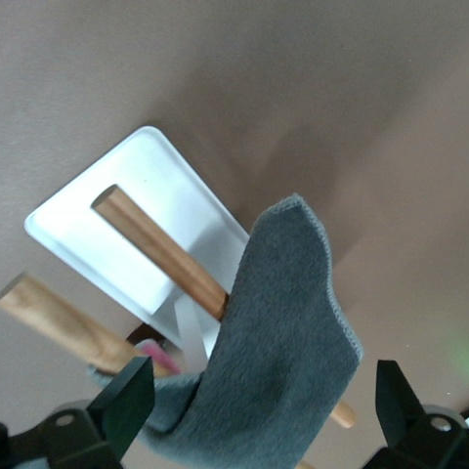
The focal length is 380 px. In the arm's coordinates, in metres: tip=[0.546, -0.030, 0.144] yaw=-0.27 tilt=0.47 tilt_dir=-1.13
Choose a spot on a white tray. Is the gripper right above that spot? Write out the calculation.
White tray: at (146, 176)
Where the gripper would land: (253, 347)
Error right in the picture ≈ -0.041 m
Error up in the picture ≈ 0.059 m
Picture right, in the arm's axes = (cos(yaw), sin(yaw)) = (cos(-0.27), sin(-0.27)) = (0.964, -0.267)
Picture up, in the arm's axes = (-sin(yaw), cos(yaw)) = (0.267, 0.964)
Move = error right × picture right + error up × picture up = -0.041 × (0.964, -0.267) + 0.059 × (0.267, 0.964) = (-0.024, 0.068) m
Goal = tip + move = (0.546, -0.030) + (-0.024, 0.068) = (0.522, 0.038) m
Distance to move = √((-0.024)² + 0.068²) = 0.072 m
Lined up (within 0.02 m)? 0.072 ≥ 0.02, so no
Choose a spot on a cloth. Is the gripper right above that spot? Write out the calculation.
Cloth: at (272, 333)
Where the gripper would land: (253, 347)
Error right in the picture ≈ 0.010 m
Error up in the picture ≈ 0.004 m
Picture right, in the arm's axes = (cos(yaw), sin(yaw)) = (cos(-0.27), sin(-0.27)) = (0.964, -0.267)
Picture up, in the arm's axes = (-sin(yaw), cos(yaw)) = (0.267, 0.964)
Move = error right × picture right + error up × picture up = 0.010 × (0.964, -0.267) + 0.004 × (0.267, 0.964) = (0.011, 0.001) m
Goal = tip + move = (0.546, -0.030) + (0.011, 0.001) = (0.557, -0.029) m
Distance to move = √(0.011² + 0.001²) = 0.011 m
Lined up (within 0.02 m)? 0.011 < 0.02, so yes
